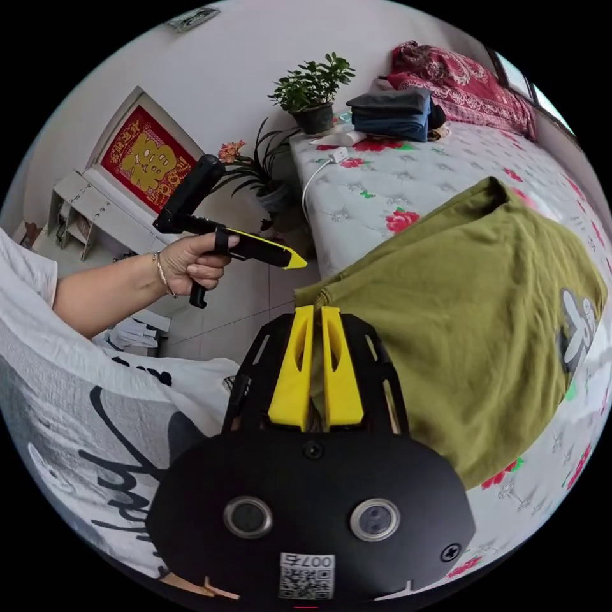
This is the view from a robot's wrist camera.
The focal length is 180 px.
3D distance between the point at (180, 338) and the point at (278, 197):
158.7 cm
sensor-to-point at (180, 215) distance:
17.6 cm
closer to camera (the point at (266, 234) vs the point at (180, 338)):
The point at (266, 234)
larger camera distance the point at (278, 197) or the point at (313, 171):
The point at (278, 197)
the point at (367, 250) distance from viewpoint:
23.8 cm
